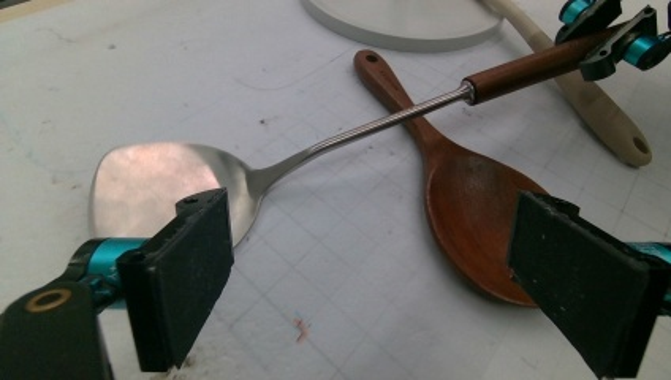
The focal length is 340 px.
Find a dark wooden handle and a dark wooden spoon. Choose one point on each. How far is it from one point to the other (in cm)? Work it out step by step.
Dark wooden handle: pixel (553, 62), depth ≈ 20.1 cm
Dark wooden spoon: pixel (473, 186), depth ≈ 19.6 cm
Offset across the image ≈ 8.8 cm
Depth offset = 20.1 - 19.6 = 0.5 cm
Straight-line distance = sqrt(offset across the image^2 + depth offset^2) = sqrt(8.8^2 + 0.5^2) = 8.8 cm
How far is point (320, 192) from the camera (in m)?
0.20
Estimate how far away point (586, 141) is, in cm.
23.9
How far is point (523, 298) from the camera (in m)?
0.15
